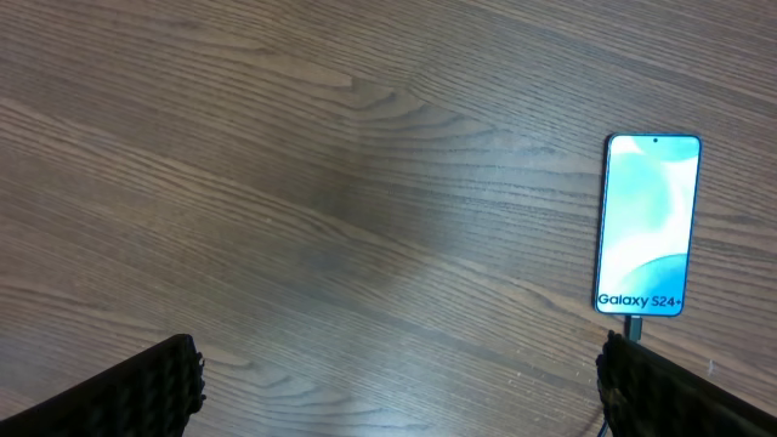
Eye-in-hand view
Prompt: What size is the phone @ (651, 170) along its longest edge in centimeters? Return JSON.
Response: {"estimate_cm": 15.7}

Prompt: In this image, is the phone @ (651, 170) narrower than 4 centimeters? Return JSON.
Response: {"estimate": false}

